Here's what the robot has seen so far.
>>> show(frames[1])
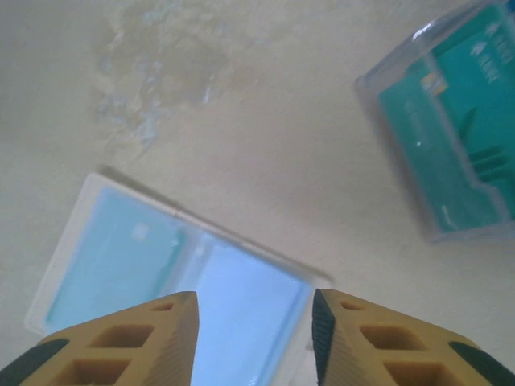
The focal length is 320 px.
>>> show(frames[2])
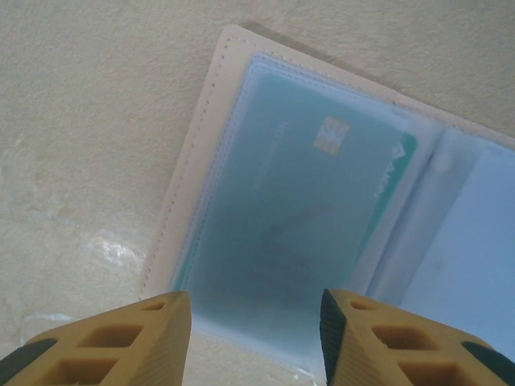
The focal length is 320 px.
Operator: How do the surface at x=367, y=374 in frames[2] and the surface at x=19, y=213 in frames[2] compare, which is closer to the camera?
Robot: The surface at x=367, y=374 in frames[2]
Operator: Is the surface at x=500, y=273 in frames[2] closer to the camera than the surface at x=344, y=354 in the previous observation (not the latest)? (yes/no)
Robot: No
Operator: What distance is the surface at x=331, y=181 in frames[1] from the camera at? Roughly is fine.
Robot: 19 centimetres
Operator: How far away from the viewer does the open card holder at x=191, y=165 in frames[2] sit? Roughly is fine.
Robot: 11 centimetres
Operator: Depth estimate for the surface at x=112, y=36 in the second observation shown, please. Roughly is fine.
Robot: 11 centimetres
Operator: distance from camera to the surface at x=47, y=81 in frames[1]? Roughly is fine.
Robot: 20 centimetres
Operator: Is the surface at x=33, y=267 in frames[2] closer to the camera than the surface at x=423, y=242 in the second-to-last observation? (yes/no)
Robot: Yes
